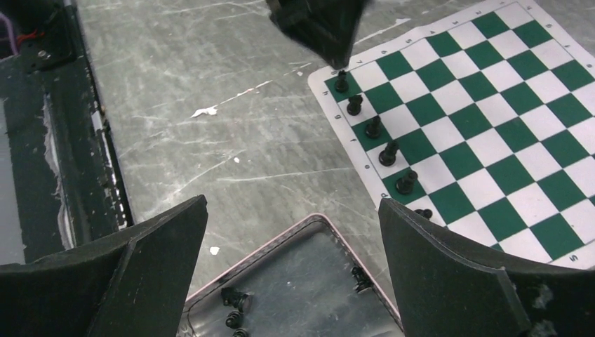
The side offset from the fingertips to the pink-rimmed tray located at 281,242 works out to 18 mm left.
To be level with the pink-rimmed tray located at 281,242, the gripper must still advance 65 mm.
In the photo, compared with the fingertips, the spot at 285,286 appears lower.
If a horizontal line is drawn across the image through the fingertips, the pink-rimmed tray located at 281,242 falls below it.
